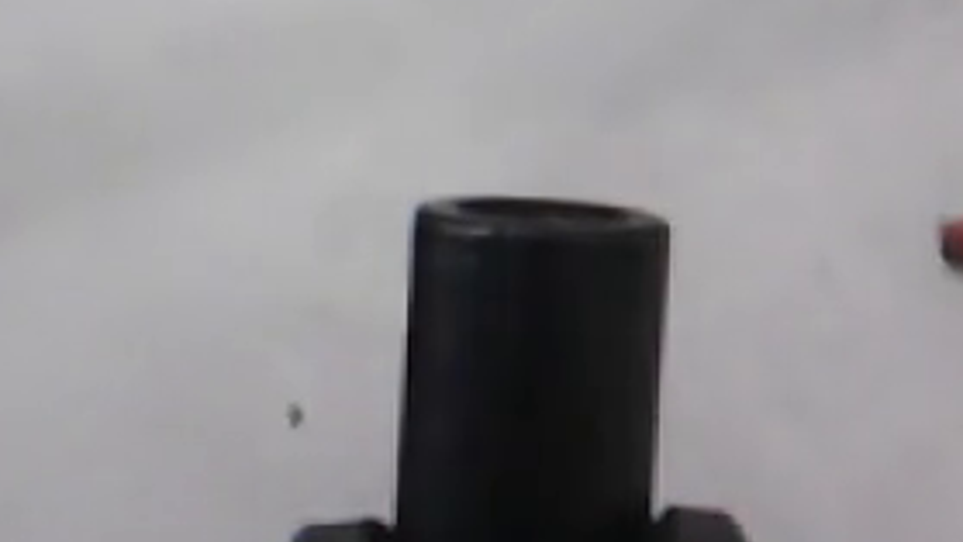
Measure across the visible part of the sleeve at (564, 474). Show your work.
Real size ≈ 1.7 cm
Endpoints: (400, 463), (654, 480)
Size in the image = √((654 − 400)² + (480 − 463)²) = 255 px
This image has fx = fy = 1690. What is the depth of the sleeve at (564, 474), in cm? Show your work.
Depth = focal length × real size / size in the image = 1690 × 1.7 / 255 = 11.3 cm
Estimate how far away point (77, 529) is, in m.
0.380
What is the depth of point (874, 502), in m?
0.336
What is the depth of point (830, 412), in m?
0.349
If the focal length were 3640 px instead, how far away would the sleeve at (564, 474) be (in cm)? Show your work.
Depth = focal length × real size / size in the image = 3640 × 1.7 / 255 = 24.3 cm
